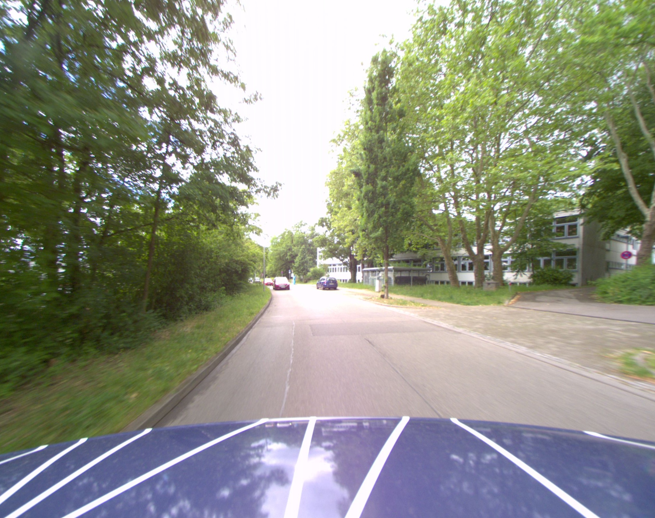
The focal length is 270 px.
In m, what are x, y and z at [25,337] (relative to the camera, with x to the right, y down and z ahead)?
(-4.70, 1.20, 3.93)

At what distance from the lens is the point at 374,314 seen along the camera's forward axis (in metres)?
11.6

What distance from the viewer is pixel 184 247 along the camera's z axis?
32.4 feet

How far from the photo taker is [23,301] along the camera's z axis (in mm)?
4339

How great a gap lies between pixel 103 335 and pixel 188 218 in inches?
187

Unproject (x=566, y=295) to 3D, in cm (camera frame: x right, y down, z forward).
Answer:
(1583, 247, 1901)

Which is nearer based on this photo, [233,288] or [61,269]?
[61,269]

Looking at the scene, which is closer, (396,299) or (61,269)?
(61,269)

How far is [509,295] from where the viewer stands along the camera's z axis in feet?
54.0

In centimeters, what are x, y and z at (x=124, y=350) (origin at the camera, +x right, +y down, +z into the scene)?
(-408, 182, 517)

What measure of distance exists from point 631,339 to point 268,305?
13.6 meters

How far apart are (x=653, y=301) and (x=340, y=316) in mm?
13524

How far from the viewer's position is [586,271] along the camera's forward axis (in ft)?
108

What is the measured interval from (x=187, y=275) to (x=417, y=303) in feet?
35.9

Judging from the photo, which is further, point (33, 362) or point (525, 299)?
point (525, 299)

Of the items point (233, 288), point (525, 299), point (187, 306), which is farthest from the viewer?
point (233, 288)

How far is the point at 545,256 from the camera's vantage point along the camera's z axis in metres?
35.3

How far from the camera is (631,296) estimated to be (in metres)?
13.1

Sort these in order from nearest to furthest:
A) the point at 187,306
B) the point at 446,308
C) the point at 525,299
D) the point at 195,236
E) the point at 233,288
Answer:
the point at 195,236 → the point at 187,306 → the point at 446,308 → the point at 525,299 → the point at 233,288

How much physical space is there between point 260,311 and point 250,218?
25.1m

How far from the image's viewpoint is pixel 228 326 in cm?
820

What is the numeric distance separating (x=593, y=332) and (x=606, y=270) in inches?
1652

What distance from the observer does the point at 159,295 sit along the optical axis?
9.21 meters
